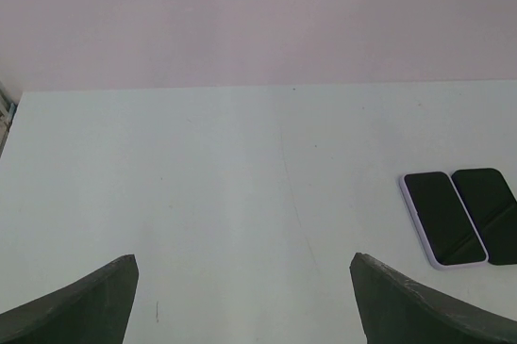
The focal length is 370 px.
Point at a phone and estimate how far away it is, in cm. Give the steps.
Position in the image: (447, 232)
Edge pixels: (423, 173), (461, 266)
Apparent size = √((461 - 423)² + (266 - 173)²) = 100 px
True size ≈ 14.4 cm
Distance = focal length · true size / apparent size = 370 · 14.4 / 100 = 53.3 cm
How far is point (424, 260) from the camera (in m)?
0.483
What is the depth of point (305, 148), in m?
0.576
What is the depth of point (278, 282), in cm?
46.3
